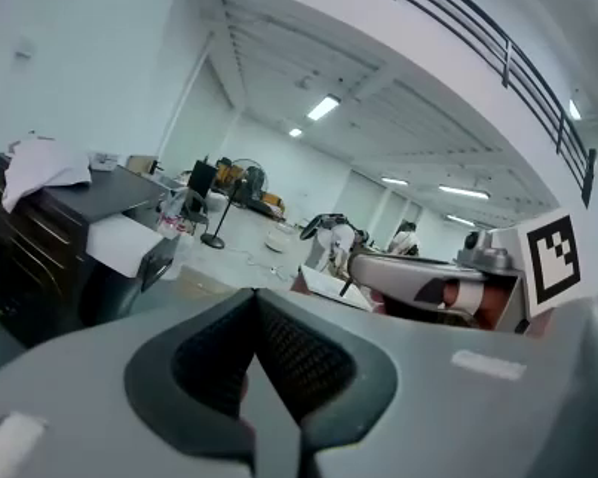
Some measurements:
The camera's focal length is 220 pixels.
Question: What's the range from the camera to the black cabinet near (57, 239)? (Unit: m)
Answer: It's 0.42 metres away.

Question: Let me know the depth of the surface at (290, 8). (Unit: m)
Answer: Estimated at 1.13 metres.

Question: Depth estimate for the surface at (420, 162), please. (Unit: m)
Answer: Estimated at 3.99 metres.

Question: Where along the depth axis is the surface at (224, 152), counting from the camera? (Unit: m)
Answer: 5.03 metres or so.

